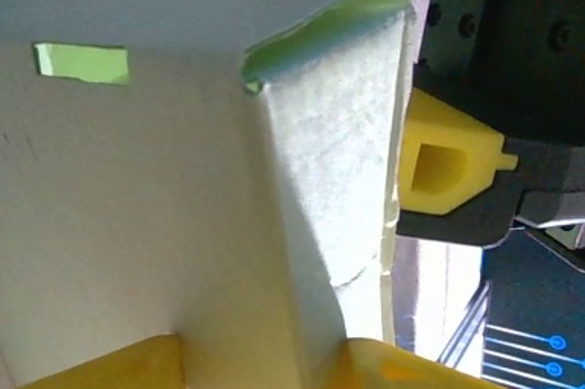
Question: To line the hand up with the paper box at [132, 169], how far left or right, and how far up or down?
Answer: left by 0.7 inches; up by 1.4 inches

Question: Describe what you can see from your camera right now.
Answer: A pale, box-like cardboard object with bits of green on it fills most of the view, and two yellow gripper fingers reach in from the bottom edge. To the right there is a yellow part with a squarish recess, attached to dark machinery with bolts. Below that is a dark surface with light lines ending in blue circles.

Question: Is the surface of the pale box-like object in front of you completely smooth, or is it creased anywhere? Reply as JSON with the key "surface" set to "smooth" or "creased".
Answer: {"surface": "creased"}

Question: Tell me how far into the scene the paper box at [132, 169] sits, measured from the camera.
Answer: 3.1 inches

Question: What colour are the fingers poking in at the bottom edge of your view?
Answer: They are yellow.

